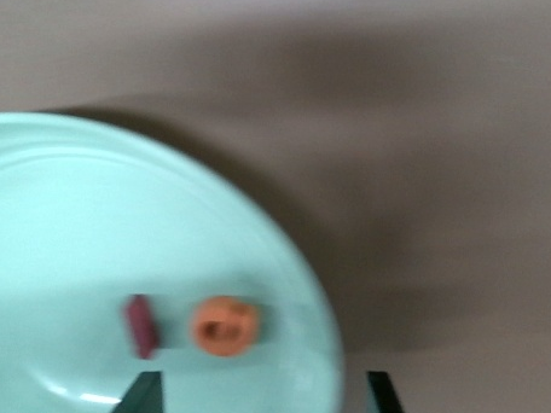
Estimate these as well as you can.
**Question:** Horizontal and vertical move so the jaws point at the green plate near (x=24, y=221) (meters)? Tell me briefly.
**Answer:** Needs 0.09m left and 0.06m up to point at the green plate near (x=24, y=221).

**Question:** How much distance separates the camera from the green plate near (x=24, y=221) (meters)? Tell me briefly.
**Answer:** 0.17m from the camera.

